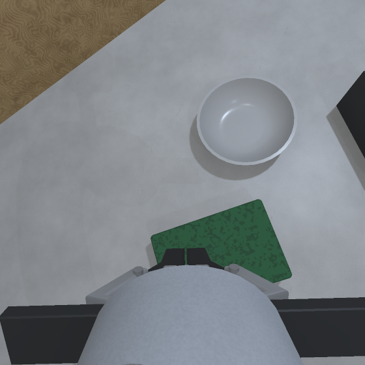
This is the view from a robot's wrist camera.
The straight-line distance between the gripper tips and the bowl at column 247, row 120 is 18.8 cm.
